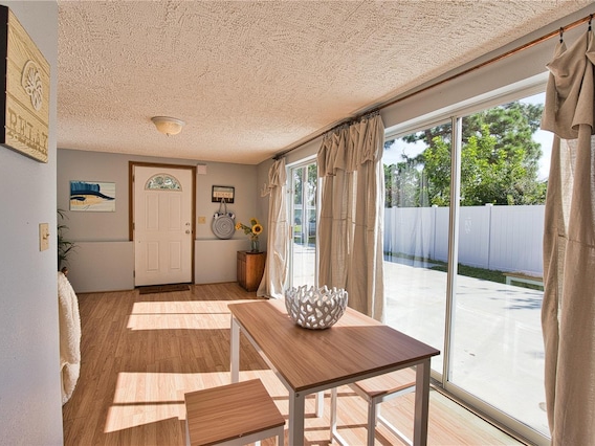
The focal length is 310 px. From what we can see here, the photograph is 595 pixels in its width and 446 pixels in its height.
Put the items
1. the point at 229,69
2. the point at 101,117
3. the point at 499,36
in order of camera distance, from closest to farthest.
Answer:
the point at 499,36
the point at 229,69
the point at 101,117

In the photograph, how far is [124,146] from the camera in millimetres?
4433

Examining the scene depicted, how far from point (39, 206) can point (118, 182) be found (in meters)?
4.27

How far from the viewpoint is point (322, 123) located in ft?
10.3

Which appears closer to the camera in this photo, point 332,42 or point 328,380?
point 328,380

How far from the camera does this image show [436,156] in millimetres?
2307

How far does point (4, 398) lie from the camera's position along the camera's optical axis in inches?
35.7

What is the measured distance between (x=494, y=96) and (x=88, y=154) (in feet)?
17.6

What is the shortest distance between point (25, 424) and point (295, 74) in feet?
7.07

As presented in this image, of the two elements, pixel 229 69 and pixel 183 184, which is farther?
pixel 183 184

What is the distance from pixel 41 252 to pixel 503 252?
2.37 m

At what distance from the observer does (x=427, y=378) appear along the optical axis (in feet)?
3.84

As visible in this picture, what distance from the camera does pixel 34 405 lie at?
1.14 m

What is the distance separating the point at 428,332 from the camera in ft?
7.97

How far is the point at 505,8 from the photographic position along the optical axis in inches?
55.0

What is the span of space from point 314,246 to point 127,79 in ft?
8.74

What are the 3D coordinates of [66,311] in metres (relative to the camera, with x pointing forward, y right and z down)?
(1.94, -1.44, 0.55)

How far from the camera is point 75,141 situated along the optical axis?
4245 millimetres

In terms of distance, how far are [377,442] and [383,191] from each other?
1.73m

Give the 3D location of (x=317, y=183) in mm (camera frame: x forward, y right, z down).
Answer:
(3834, 250, -484)

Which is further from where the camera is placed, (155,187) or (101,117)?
(155,187)

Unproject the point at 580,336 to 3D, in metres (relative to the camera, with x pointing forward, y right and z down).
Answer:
(1.30, 1.18, 0.47)

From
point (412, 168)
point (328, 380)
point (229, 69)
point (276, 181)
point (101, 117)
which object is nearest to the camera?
point (328, 380)
